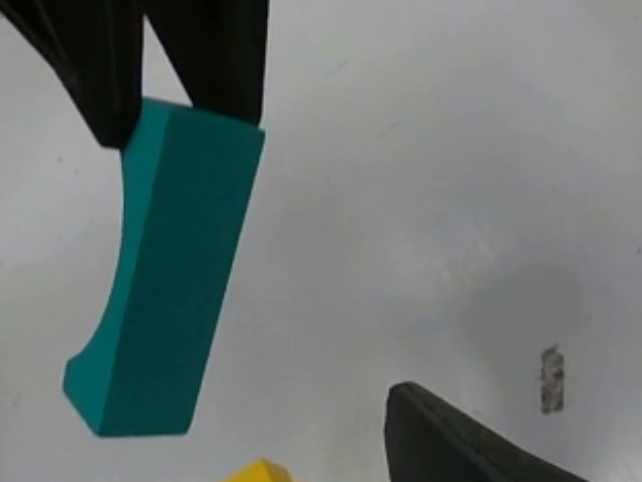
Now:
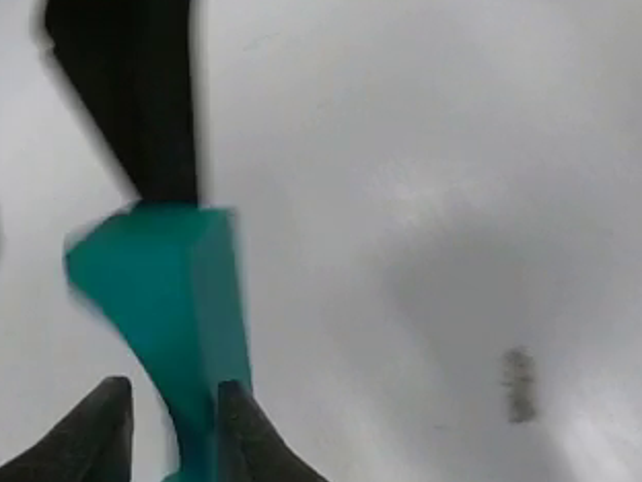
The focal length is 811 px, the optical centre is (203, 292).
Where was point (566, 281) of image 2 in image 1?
[602, 291]
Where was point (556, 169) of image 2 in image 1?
[601, 194]
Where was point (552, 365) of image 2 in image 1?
[582, 364]
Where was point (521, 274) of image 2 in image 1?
[561, 284]
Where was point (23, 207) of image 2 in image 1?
[109, 199]
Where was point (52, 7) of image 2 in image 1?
moved
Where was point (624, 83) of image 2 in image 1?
out of view
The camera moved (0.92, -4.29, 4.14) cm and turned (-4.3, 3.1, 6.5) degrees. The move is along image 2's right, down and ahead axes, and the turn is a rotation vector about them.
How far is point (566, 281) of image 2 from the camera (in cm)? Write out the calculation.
Same point in image 1: (602, 291)
Lens distortion: small
Without the rotation = (602, 291) rotated by (4.3, -3.1, -6.5) degrees = (545, 189)
Shift in y = 189 - 281 = -92 px
Pixels from centre = 189 - 292 = -103 px
Depth = (focal length * move down - pixels from centre * move ahead) / shift = (811 * (-4.29) - (-103) * 4.14) / (-92) = (-3479.19 - (-426.42)) / (-92) = -3052.77 / (-92) = 33.2 cm
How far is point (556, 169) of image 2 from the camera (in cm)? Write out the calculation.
Same point in image 1: (601, 194)
Lens distortion: small
Without the rotation = (601, 194) rotated by (4.3, -3.1, -6.5) degrees = (536, 93)
Shift in y = 93 - 169 = -76 px
Pixels from centre = 93 - 292 = -199 px
Depth = (focal length * move down - pixels from centre * move ahead) / shift = (811 * (-4.29) - (-199) * 4.14) / (-76) = (-3479.19 - (-823.86)) / (-76) = -2655.33 / (-76) = 34.9 cm
